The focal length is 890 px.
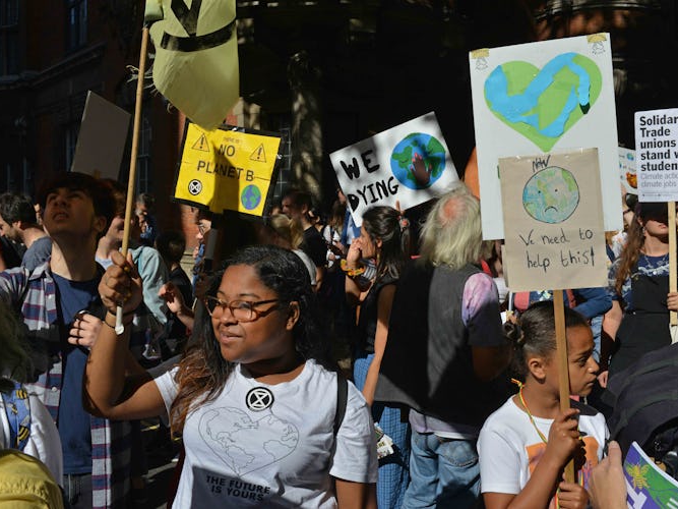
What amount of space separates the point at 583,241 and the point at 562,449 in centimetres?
71

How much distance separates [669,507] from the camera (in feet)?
6.61

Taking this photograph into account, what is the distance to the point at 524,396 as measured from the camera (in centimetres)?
313

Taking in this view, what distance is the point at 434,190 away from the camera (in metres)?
6.50

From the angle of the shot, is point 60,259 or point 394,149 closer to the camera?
point 60,259

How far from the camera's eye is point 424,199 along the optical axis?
652cm

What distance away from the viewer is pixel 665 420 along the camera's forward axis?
7.19 ft

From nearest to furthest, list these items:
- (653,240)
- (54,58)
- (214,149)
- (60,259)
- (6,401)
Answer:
1. (6,401)
2. (60,259)
3. (214,149)
4. (653,240)
5. (54,58)

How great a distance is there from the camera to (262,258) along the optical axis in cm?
272

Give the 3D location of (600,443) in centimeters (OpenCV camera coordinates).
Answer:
(89, 64, 307)

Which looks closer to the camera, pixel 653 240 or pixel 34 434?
pixel 34 434

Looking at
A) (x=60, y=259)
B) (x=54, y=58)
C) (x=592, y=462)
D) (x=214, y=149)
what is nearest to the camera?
(x=592, y=462)

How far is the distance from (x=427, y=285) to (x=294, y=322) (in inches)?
75.1

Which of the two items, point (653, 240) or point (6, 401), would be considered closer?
point (6, 401)

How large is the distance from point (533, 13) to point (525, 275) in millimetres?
14035

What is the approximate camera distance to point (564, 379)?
2.81 metres

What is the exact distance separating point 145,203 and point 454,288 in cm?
759

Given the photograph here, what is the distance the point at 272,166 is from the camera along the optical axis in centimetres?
453

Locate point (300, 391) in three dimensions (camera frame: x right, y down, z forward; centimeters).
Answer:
(-11, 39, 257)

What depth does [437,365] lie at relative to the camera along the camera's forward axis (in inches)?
172

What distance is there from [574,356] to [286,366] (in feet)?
3.70

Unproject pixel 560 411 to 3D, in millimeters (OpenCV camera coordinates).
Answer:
(676, 479, 2735)

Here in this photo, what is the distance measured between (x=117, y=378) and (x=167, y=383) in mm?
175
